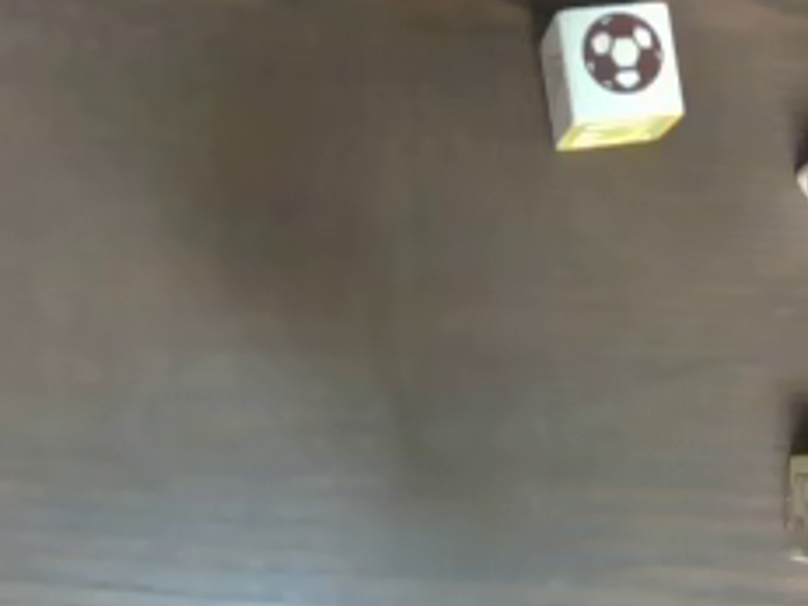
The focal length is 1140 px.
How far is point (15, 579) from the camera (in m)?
0.291
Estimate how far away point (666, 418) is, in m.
0.322
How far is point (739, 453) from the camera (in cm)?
32.4
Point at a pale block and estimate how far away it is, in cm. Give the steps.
Pixel: (606, 43)
Endpoints: (604, 8), (620, 140)
Size in pixels = √((620 − 604)² + (140 − 8)²) = 133 px
Physical size ≈ 3.4 cm
Depth = focal length × physical size / size in pixels = 1140 × 3.4 / 133 = 29.1 cm
